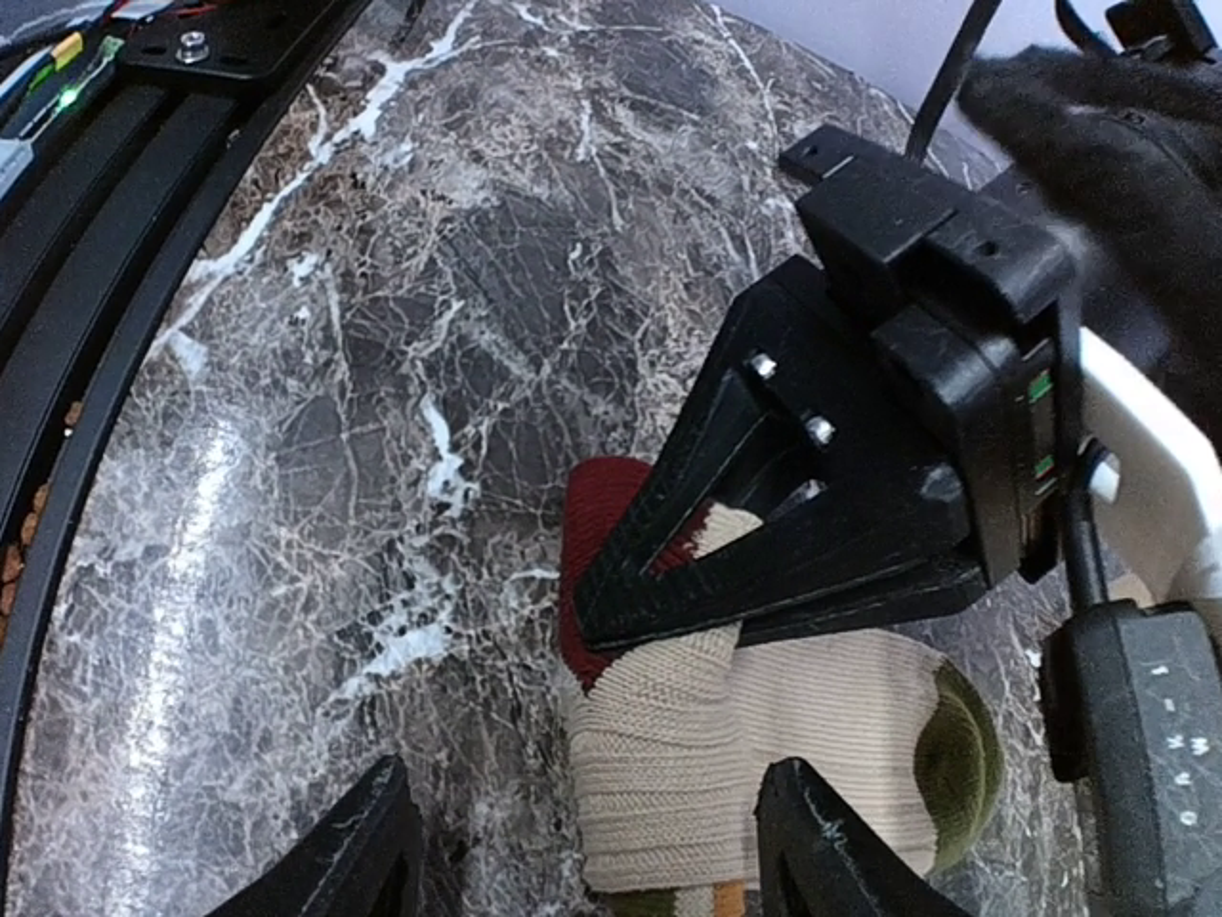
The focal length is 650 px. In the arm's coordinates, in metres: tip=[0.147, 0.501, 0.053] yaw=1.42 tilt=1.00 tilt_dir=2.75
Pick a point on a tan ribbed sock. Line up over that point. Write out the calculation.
Tan ribbed sock: at (680, 726)
Where the gripper would land: (526, 791)
Offset right in the image: about 0.022 m
Offset up in the image: about 0.011 m
Image right, in the arm's axes = (cos(yaw), sin(yaw)) = (cos(1.42), sin(1.42)) = (0.150, 0.989)
Image up, in the arm's axes = (-sin(yaw), cos(yaw)) = (-0.989, 0.150)
Move = offset right * image right + offset up * image up = 0.022 * (0.150, 0.989) + 0.011 * (-0.989, 0.150) = (-0.008, 0.023) m
New position = tip + move = (0.147, 0.501) + (-0.008, 0.023) = (0.139, 0.524) m
Distance to move = sqrt((-0.008)^2 + 0.023^2) = 0.024 m
Lined up before moving (within 0.02 m)? 0.024 >= 0.02, so no
